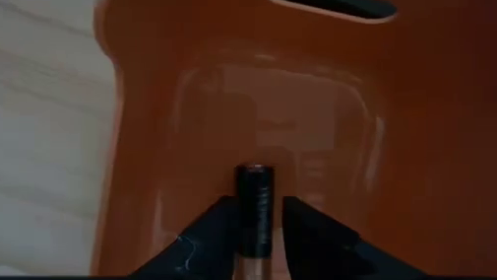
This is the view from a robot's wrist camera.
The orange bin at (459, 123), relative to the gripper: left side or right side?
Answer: I'm going with right.
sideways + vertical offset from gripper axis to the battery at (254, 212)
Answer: 1 mm to the left and 0 mm down to line up with the battery at (254, 212).
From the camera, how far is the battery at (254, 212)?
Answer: 108 mm.
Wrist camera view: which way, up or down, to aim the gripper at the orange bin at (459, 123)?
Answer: It's up.
